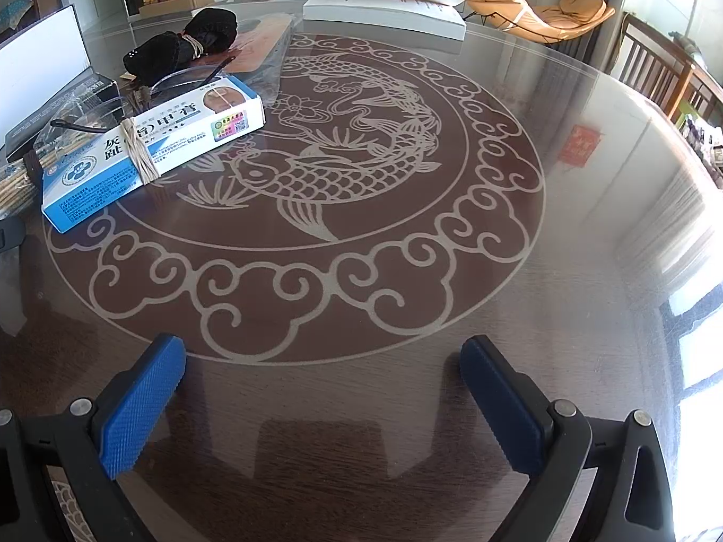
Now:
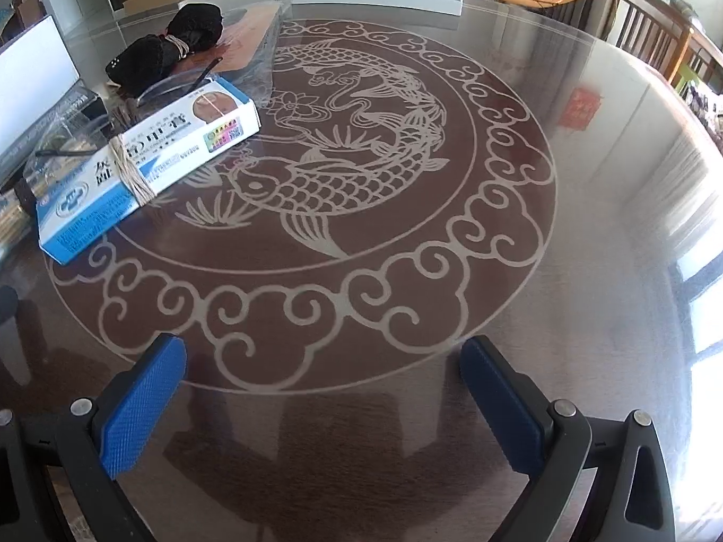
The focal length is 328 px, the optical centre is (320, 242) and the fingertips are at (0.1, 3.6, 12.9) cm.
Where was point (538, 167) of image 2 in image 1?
[527, 177]
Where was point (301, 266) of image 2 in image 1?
[293, 246]
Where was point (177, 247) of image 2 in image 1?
[175, 223]
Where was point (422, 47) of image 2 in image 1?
[423, 66]
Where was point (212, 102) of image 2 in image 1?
[222, 95]
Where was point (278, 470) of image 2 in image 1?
[253, 443]
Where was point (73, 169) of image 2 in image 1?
[83, 145]
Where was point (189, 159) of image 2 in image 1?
[195, 144]
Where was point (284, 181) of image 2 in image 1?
[283, 171]
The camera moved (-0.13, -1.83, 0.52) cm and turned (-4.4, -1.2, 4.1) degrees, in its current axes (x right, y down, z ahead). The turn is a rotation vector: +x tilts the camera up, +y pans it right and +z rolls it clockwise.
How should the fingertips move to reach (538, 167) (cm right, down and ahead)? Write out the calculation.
Same point in image 1: (527, 177)
Lens distortion: significant, but it mostly cancels in the depth
With the camera's turn undone = (527, 177) rotated by (4.4, 1.2, -4.1) degrees = (535, 134)
Parallax in y = 134 − 167 = -33 px
Pixels from centre = 134 − 242 = -108 px
Depth = (focal length × move down − pixels from centre × move ahead) ÷ parallax = (328 × (-1.83) − (-108) × 0.52) ÷ (-33) = (-600.24 − (-56.16)) ÷ (-33) = -544.08 ÷ (-33) = 16.5 cm
Right of the camera ≈ 13.4 cm
Down from the camera ≈ -4.6 cm
Offset = (right, down, depth) − fingertips = (13.4, -4.6, 16.5) − (0.1, 3.6, 12.9) = (13.3, -8.2, 3.6) cm
Between the fingers? no
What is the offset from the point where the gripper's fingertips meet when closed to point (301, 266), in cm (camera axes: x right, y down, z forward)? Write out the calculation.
Same point in image 1: (293, 246)
Lens distortion: small
With the camera's turn undone = (293, 246) rotated by (4.4, 1.2, -4.1) degrees = (299, 222)
Parallax in y = 222 − 266 = -44 px
Pixels from centre = 222 − 242 = -20 px
Depth = (focal length × move down − pixels from centre × move ahead) ÷ parallax = (328 × (-1.83) − (-20) × 0.52) ÷ (-44) = (-600.24 − (-10.4)) ÷ (-44) = -589.84 ÷ (-44) = 13.4 cm
Right of the camera = (x − centre x) × depth ÷ focal length = (301 − 320) × 13.4 ÷ 328 = -0.8 cm
Down from the camera = (y − centre y) × depth ÷ focal length = (266 − 242) × 13.4 ÷ 328 = 1.0 cm
Offset = (right, down, depth) − fingertips = (-0.8, 1.0, 13.4) − (0.1, 3.6, 12.9) = (-0.9, -2.6, 0.5) cm
Between the fingers? no
